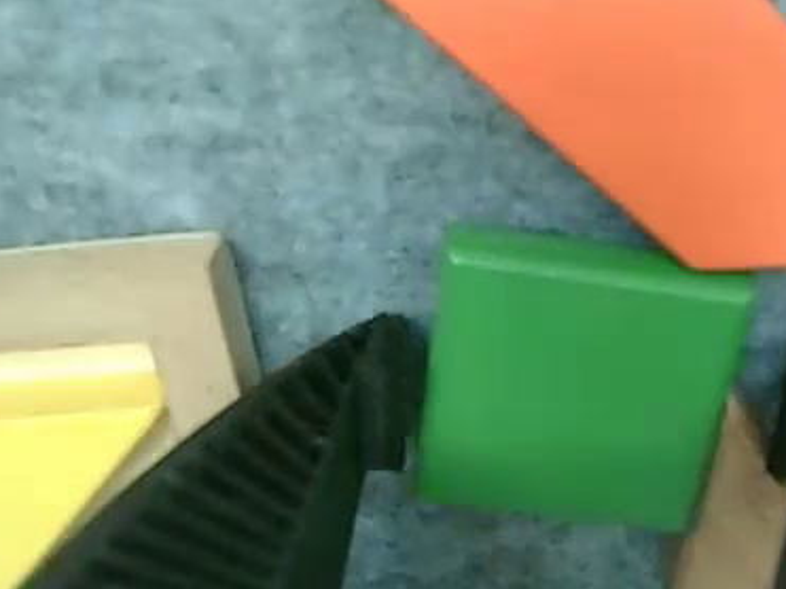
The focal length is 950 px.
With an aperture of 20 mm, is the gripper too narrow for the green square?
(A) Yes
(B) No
(A) Yes

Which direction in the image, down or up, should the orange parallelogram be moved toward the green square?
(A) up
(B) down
(B) down

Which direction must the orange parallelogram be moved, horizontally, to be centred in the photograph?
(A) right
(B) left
(B) left

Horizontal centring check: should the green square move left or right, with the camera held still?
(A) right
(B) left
(B) left

